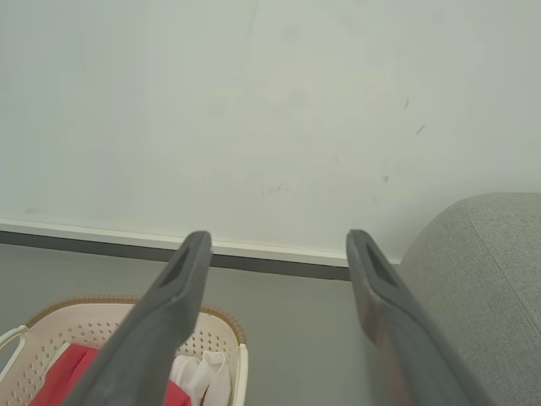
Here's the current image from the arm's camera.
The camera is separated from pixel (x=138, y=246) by 28 in.
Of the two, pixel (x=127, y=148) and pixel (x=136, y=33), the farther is pixel (x=127, y=148).
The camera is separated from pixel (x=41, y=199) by 26 in.
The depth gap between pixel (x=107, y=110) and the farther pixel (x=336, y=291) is 4 in.
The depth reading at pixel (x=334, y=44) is 19 in.
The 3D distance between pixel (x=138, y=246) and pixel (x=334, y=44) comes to 20 in.
